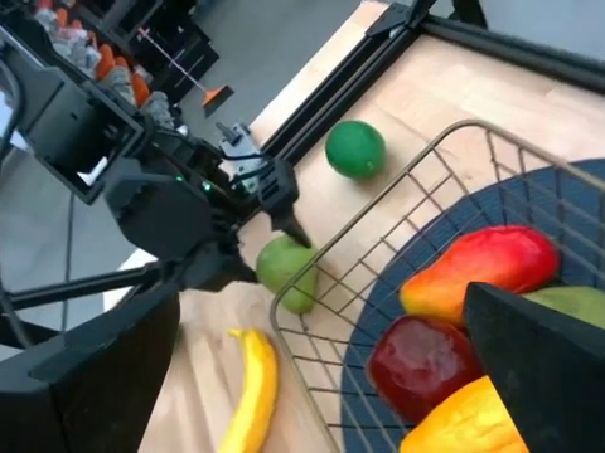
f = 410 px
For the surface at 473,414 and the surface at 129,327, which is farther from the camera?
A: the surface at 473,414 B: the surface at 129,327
A: the surface at 473,414
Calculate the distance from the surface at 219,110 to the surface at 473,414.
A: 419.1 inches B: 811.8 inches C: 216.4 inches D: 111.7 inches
D: 111.7 inches
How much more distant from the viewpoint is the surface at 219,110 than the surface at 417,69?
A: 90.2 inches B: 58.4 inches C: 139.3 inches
A: 90.2 inches
